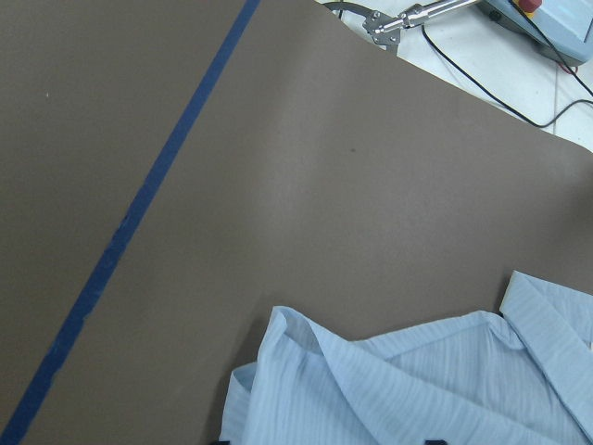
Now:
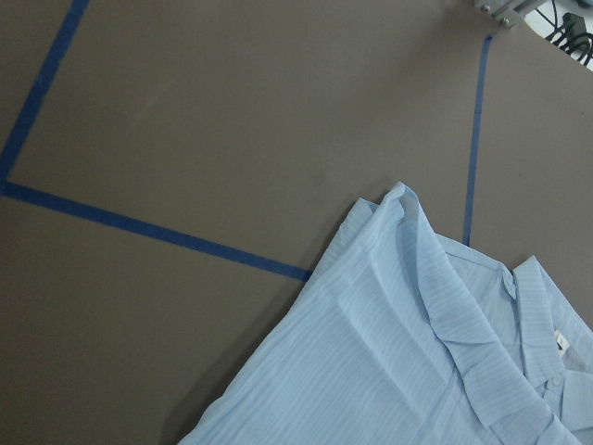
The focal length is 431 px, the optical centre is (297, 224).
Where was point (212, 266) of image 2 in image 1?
out of view
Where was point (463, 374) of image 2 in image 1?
out of view
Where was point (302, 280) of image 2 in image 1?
out of view
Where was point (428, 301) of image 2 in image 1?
out of view
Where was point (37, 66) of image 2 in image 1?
[81, 287]
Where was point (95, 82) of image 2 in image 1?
[147, 303]
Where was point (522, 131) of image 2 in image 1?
out of view
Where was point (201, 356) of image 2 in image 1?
out of view
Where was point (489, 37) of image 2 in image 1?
out of view
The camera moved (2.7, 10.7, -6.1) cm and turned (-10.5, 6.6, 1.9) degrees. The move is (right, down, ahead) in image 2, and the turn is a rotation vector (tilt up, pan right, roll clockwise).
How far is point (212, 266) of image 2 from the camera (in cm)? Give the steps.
Same point in image 1: out of view, so can't triangulate
Depth by eye: about 32.6 cm
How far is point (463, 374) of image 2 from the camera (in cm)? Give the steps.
Same point in image 1: out of view, so can't triangulate
Depth by eye: about 40.3 cm
